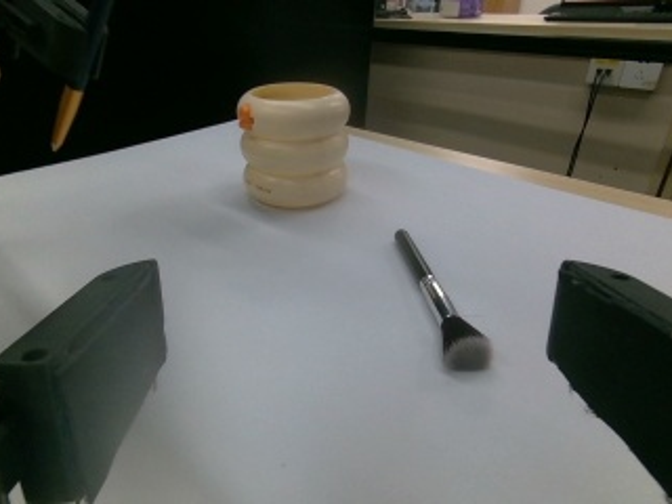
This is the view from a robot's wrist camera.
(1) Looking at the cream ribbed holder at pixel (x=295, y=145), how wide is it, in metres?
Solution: Close to 0.098 m.
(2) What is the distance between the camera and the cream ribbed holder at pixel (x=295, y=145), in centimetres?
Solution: 39.6 cm from the camera.
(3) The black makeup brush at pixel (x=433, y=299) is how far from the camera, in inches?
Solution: 11.3 in, roughly.
